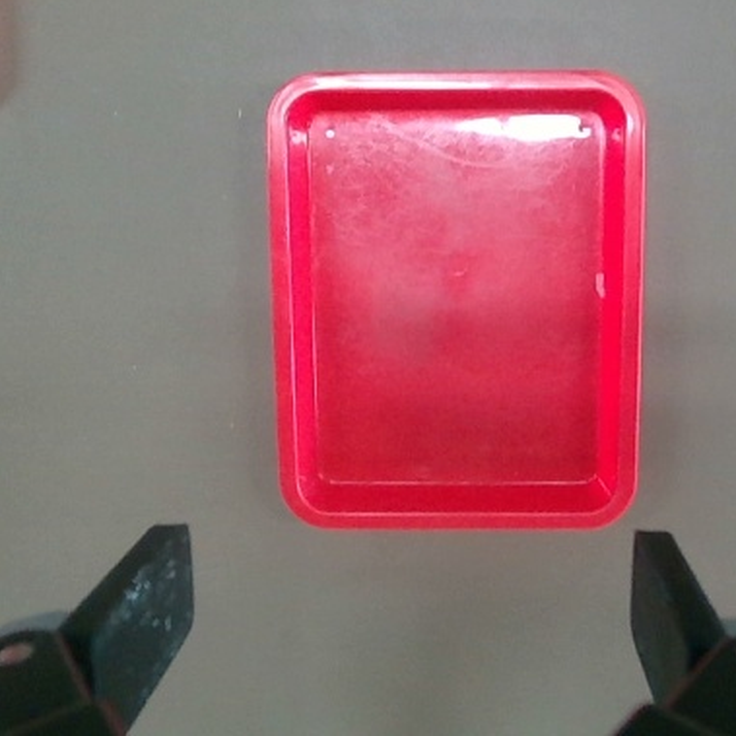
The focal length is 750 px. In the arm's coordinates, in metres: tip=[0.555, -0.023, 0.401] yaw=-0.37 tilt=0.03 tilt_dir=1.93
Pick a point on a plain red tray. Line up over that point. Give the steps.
Plain red tray: at (457, 212)
Where the gripper would land: (461, 301)
Error right in the picture ~ -0.001 m
Error up in the picture ~ 0.067 m
Picture right, in the arm's axes = (cos(yaw), sin(yaw)) = (cos(-0.37), sin(-0.37)) = (0.932, -0.362)
Picture up, in the arm's axes = (-sin(yaw), cos(yaw)) = (0.362, 0.932)
Move = error right * picture right + error up * picture up = -0.001 * (0.932, -0.362) + 0.067 * (0.362, 0.932) = (0.023, 0.063) m
Goal = tip + move = (0.555, -0.023) + (0.023, 0.063) = (0.578, 0.040) m
Length of the move = sqrt(0.023**2 + 0.063**2) = 0.067 m
Lined up before the move (within 0.02 m)? 0.067 >= 0.02, so no
